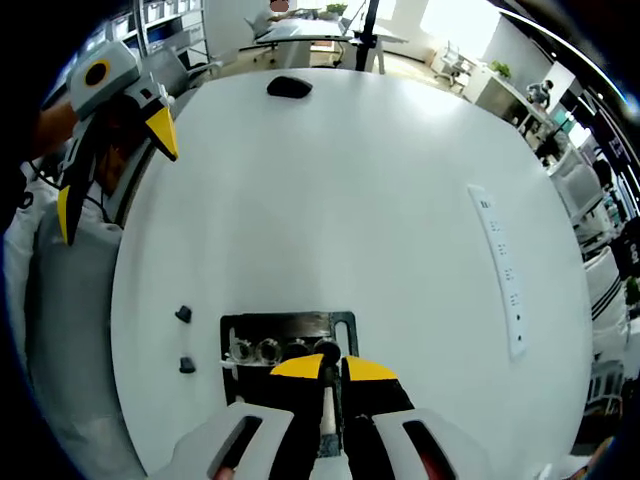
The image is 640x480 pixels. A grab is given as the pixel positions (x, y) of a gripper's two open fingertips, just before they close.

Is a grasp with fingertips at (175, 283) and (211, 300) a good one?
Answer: No

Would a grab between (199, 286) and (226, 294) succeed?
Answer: No

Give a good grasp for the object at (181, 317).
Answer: [[167, 308], [204, 321]]

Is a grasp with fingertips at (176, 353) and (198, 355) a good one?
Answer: No

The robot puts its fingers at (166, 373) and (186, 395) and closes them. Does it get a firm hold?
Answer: No

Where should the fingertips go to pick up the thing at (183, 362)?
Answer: [[183, 347], [195, 382]]

